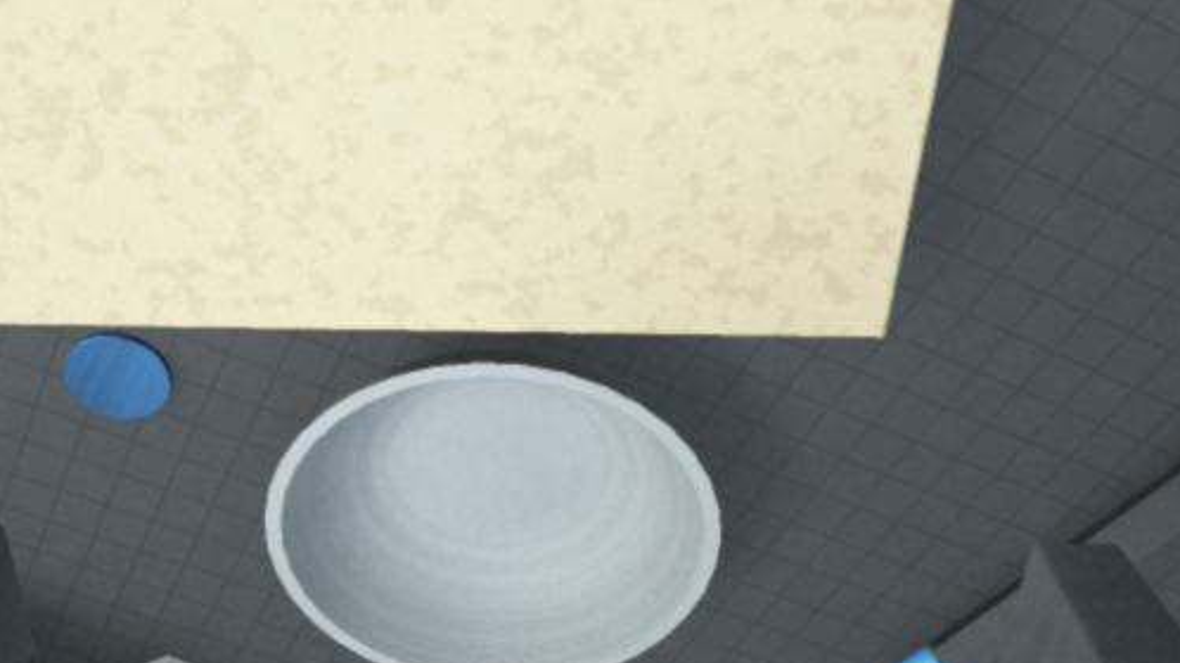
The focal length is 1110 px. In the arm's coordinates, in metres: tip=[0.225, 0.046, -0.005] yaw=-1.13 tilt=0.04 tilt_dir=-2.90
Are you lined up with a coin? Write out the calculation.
Coin: at (117, 375)
Going straight down, the gripper lands at: (528, 164)
Error right in the image: about -0.085 m
Error up in the image: about -0.069 m
Image right, in the arm's axes = (cos(yaw), sin(yaw)) = (cos(-1.13), sin(-1.13)) = (0.427, -0.904)
Image up, in the arm's axes = (-sin(yaw), cos(yaw)) = (0.904, 0.427)
Move = error right * image right + error up * image up = -0.085 * (0.427, -0.904) + (-0.069) * (0.904, 0.427) = (-0.099, 0.047) m
Goal = tip + move = (0.225, 0.046) + (-0.099, 0.047) = (0.126, 0.093) m
Length of the move = sqrt((-0.099)^2 + 0.047^2) = 0.110 m
Lined up (within 0.02 m)? 0.110 >= 0.02, so no
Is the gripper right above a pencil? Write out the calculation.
Pencil: at (1124, 526)
Going straight down, the gripper lands at: (528, 164)
Error right in the image: about 0.130 m
Error up in the image: about -0.101 m
Image right, in the arm's axes = (cos(yaw), sin(yaw)) = (cos(-1.13), sin(-1.13)) = (0.427, -0.904)
Image up, in the arm's axes = (-sin(yaw), cos(yaw)) = (0.904, 0.427)
Move = error right * image right + error up * image up = 0.130 * (0.427, -0.904) + (-0.101) * (0.904, 0.427) = (-0.036, -0.161) m
Goal = tip + move = (0.225, 0.046) + (-0.036, -0.161) = (0.189, -0.115) m
Length of the move = sqrt((-0.036)^2 + (-0.161)^2) = 0.165 m
Lined up (within 0.02 m)? 0.165 >= 0.02, so no
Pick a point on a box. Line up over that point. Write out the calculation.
Box: at (427, 103)
Going straight down, the gripper lands at: (528, 164)
Error right in the image: about -0.015 m
Error up in the image: about 0.010 m
Image right, in the arm's axes = (cos(yaw), sin(yaw)) = (cos(-1.13), sin(-1.13)) = (0.427, -0.904)
Image up, in the arm's axes = (-sin(yaw), cos(yaw)) = (0.904, 0.427)
Move = error right * image right + error up * image up = -0.015 * (0.427, -0.904) + 0.010 * (0.904, 0.427) = (0.003, 0.018) m
Goal = tip + move = (0.225, 0.046) + (0.003, 0.018) = (0.228, 0.064) m
Length of the move = sqrt(0.003^2 + 0.018^2) = 0.018 m
Lined up to begin with (within 0.02 m)? 0.018 < 0.02, so yes
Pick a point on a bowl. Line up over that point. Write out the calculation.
Bowl: at (494, 522)
Going straight down, the gripper lands at: (528, 164)
Error right in the image: about -0.006 m
Error up in the image: about -0.108 m
Image right, in the arm's axes = (cos(yaw), sin(yaw)) = (cos(-1.13), sin(-1.13)) = (0.427, -0.904)
Image up, in the arm's axes = (-sin(yaw), cos(yaw)) = (0.904, 0.427)
Move = error right * image right + error up * image up = -0.006 * (0.427, -0.904) + (-0.108) * (0.904, 0.427) = (-0.100, -0.041) m
Goal = tip + move = (0.225, 0.046) + (-0.100, -0.041) = (0.125, 0.005) m
Length of the move = sqrt((-0.100)^2 + (-0.041)^2) = 0.108 m
Lined up to begin with (within 0.02 m)? 0.108 >= 0.02, so no
